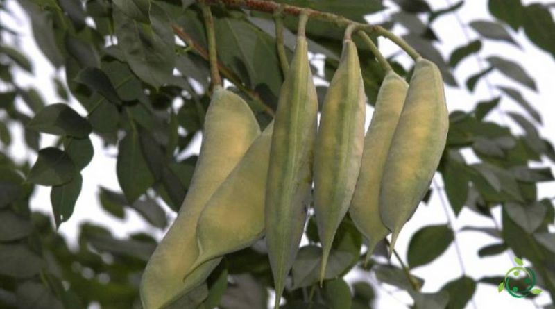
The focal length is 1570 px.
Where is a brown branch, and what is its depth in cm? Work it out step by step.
Pixel: (221, 68)
Opposite edges: (171, 25), (274, 115)
Span in the image = sqrt((274 - 171)**2 + (115 - 25)**2) = 137 px
Physical span ~ 8.4 cm
Distance = focal length * physical span / span in the image = 1570 * 8.4 / 137 = 96.3 cm
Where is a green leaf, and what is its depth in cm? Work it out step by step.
Pixel: (132, 168)
Opposite edges: (127, 132), (136, 198)
Span in the image = sqrt((136 - 127)**2 + (198 - 132)**2) = 67 px
Physical span ~ 4.2 cm
Distance = focal length * physical span / span in the image = 1570 * 4.2 / 67 = 98.4 cm
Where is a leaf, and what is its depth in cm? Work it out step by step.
Pixel: (147, 45)
Opposite edges: (118, 8), (164, 83)
Span in the image = sqrt((164 - 118)**2 + (83 - 8)**2) = 88 px
Physical span ~ 5.0 cm
Distance = focal length * physical span / span in the image = 1570 * 5.0 / 88 = 89.2 cm
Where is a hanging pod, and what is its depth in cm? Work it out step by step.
Pixel: (339, 146)
Opposite edges: (320, 282), (349, 28)
Span in the image = sqrt((349 - 320)**2 + (282 - 28)**2) = 256 px
Physical span ~ 12.0 cm
Distance = focal length * physical span / span in the image = 1570 * 12.0 / 256 = 73.6 cm
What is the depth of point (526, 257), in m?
1.058
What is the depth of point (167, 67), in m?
0.892
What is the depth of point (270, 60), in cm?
98.6
